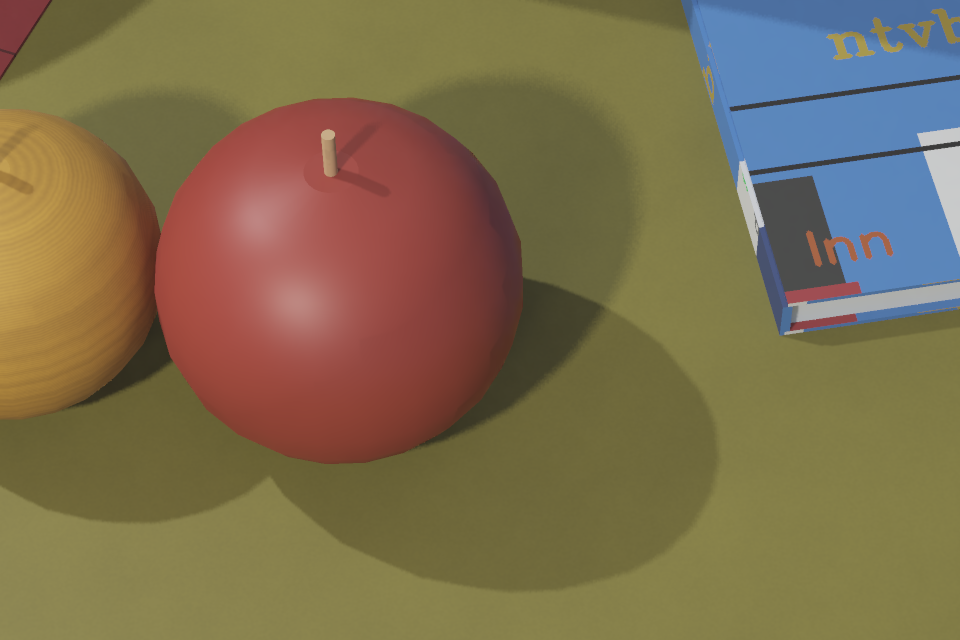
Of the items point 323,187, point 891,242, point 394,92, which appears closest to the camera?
point 323,187

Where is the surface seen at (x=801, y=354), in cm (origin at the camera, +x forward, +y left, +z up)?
(58.5, -6.4, -0.7)

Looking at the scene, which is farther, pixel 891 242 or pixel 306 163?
pixel 891 242

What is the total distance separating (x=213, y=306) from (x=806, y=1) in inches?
6.59

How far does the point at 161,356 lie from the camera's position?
0.587 m

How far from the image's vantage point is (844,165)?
601mm

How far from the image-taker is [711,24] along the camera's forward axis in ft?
2.051

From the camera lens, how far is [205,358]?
536 mm

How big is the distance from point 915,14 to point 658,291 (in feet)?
0.288

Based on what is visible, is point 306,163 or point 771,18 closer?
point 306,163

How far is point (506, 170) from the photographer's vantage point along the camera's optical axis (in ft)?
2.017

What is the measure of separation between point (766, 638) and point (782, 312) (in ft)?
0.233

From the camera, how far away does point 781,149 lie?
0.604 metres

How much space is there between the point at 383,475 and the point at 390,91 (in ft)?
0.325

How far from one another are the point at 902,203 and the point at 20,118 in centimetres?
17.8

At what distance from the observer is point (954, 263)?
1.921 feet

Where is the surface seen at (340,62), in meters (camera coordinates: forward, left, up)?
(0.634, 0.030, 0.056)

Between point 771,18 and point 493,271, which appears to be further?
point 771,18

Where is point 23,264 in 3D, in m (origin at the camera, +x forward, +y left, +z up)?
(0.537, 0.084, 0.010)

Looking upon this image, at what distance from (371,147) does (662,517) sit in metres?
0.092

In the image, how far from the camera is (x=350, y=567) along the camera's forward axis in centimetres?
55.6

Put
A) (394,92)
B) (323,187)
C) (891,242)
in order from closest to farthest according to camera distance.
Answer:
(323,187)
(891,242)
(394,92)

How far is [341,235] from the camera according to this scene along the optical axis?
525 mm
